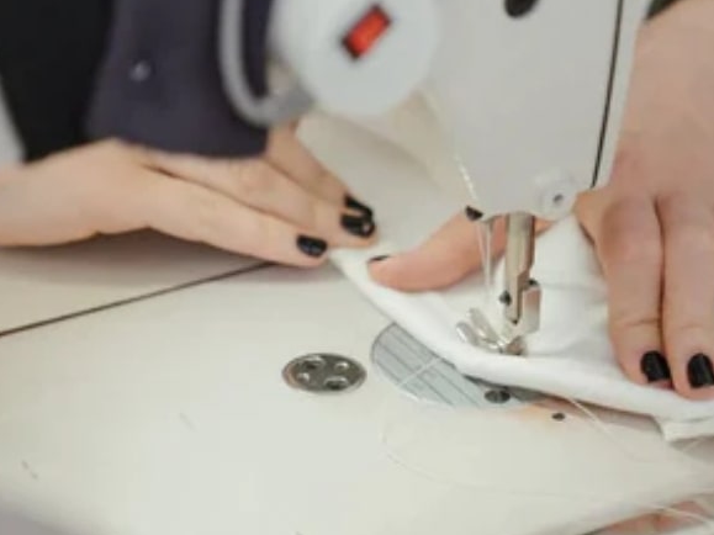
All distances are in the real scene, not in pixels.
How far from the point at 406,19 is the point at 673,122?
0.35 m

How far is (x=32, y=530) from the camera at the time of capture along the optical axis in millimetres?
622

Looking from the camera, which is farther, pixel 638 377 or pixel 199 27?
pixel 638 377

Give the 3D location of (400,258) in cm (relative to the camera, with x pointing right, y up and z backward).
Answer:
(2, 0, -76)

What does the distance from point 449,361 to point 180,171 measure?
16 centimetres

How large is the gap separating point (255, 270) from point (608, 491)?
0.69ft

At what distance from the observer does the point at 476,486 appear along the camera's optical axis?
0.64 metres

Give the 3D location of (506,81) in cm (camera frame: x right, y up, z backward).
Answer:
(5, 6, -56)

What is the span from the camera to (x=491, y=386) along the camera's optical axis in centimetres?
70

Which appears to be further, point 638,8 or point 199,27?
point 638,8

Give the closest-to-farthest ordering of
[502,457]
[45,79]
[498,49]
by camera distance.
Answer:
[45,79] < [498,49] < [502,457]

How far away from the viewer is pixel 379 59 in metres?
0.47

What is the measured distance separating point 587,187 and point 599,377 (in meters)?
0.09

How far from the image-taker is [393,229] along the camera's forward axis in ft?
2.61

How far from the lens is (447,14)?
52 centimetres

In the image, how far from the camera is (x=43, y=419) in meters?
0.68

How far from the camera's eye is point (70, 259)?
0.80m

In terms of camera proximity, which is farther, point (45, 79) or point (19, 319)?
point (19, 319)

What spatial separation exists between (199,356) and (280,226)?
8 cm

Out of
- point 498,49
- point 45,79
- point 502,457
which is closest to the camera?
point 45,79

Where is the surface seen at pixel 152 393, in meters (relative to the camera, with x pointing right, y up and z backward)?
(-0.08, -0.05, -0.69)

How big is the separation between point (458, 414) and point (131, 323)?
15cm

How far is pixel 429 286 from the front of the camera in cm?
75
